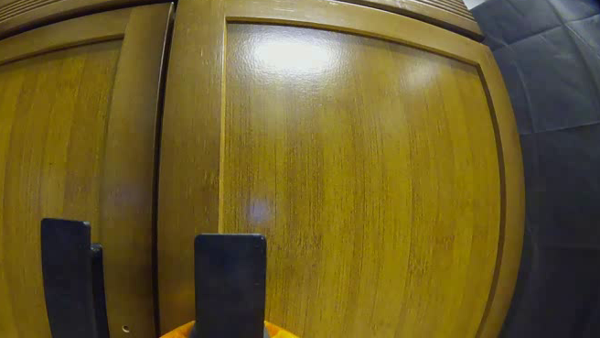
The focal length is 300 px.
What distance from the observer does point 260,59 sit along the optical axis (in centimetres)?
16.7

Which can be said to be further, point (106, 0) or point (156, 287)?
point (106, 0)

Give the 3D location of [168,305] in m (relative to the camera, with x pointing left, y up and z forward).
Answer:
(0.068, -0.085, 0.132)

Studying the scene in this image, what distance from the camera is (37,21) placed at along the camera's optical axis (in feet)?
0.475

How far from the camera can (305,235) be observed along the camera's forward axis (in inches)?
6.12

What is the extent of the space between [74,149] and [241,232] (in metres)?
0.118

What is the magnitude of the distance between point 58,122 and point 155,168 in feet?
0.267

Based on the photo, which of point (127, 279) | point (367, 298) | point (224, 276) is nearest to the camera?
point (224, 276)

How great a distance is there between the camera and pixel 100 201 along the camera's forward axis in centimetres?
13.8

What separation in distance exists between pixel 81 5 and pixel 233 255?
24.8cm

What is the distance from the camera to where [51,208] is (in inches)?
5.09

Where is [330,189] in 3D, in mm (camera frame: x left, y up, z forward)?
(-17, -12, 162)

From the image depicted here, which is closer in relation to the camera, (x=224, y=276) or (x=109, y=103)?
(x=224, y=276)

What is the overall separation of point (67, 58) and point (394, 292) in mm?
285

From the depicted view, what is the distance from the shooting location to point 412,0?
21.6 centimetres

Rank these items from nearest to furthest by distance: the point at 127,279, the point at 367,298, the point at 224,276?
the point at 224,276 → the point at 127,279 → the point at 367,298

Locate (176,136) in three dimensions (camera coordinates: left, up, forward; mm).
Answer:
(66, 21, 148)

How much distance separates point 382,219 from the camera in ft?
0.544

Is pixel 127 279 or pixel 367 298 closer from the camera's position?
pixel 127 279

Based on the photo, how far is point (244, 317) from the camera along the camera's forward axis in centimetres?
10.2

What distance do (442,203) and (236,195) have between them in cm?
13.1

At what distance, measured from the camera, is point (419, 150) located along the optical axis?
0.585ft

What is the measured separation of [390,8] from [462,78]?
0.085 meters
